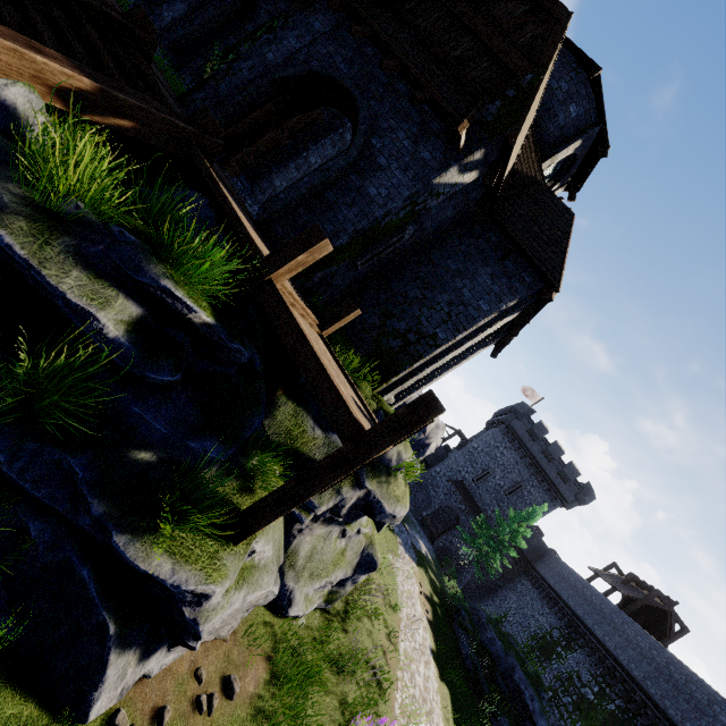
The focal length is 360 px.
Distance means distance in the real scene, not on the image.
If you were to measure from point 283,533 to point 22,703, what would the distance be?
3943 mm

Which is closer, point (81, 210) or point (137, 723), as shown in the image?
point (81, 210)

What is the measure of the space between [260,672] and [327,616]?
11.5 ft

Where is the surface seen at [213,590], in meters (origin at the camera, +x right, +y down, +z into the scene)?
(-1.76, 2.69, 4.29)

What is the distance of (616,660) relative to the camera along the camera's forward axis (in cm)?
2216

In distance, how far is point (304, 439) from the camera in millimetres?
7512

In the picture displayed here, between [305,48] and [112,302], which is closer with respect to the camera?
[112,302]

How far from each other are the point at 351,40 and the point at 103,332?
10165 millimetres

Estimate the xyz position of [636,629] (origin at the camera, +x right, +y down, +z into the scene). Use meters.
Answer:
(17.64, 17.13, 23.38)

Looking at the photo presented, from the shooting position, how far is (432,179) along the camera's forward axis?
27.0 ft

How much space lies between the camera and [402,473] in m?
9.29

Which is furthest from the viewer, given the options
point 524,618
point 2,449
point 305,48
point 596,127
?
point 524,618

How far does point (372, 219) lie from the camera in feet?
27.1

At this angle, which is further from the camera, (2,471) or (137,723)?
(137,723)

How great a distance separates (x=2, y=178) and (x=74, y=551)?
11.9 feet

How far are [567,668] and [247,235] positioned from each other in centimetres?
3319

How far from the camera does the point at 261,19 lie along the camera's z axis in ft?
46.2

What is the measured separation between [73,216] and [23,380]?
1678 millimetres

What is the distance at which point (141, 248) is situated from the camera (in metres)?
3.89

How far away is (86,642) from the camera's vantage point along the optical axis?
3740 mm

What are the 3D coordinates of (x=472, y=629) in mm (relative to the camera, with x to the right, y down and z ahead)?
(6988, 16981, 23172)

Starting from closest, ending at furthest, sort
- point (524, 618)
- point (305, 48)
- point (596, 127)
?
point (305, 48), point (596, 127), point (524, 618)

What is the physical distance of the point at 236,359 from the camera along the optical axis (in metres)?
4.98
